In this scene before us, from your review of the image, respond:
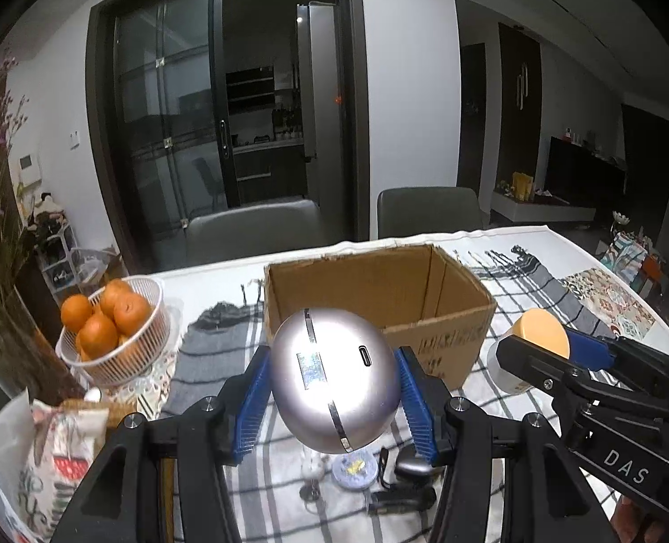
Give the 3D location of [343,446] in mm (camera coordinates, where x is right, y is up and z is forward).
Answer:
(3, -62, 83)

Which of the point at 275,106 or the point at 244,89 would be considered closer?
the point at 244,89

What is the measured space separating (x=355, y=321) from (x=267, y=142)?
339.6cm

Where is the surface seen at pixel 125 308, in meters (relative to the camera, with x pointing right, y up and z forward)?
(-0.320, -0.053, 0.326)

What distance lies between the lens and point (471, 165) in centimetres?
272.8

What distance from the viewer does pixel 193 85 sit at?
1053 mm

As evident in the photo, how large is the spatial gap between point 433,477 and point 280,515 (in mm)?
165

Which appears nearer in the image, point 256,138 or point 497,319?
point 497,319

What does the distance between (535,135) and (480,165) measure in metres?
0.820

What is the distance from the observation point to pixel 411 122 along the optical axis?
130.8 cm

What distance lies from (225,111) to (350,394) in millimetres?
1506

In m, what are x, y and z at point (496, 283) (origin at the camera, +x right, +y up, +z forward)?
(0.353, -0.024, 0.521)

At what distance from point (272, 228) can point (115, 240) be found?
1318 mm

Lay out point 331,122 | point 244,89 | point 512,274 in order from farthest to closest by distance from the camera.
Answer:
point 244,89 > point 331,122 > point 512,274

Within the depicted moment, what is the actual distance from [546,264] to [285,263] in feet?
2.243

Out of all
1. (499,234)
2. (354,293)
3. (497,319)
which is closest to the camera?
(354,293)

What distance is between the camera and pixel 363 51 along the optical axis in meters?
1.052

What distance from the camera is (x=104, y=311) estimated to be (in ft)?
1.110

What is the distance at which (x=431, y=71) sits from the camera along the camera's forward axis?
1149 millimetres

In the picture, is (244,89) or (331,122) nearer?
(331,122)

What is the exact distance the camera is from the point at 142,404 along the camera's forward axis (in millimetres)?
301

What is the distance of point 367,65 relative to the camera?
109.8 centimetres

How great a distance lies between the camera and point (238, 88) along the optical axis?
261.2 cm
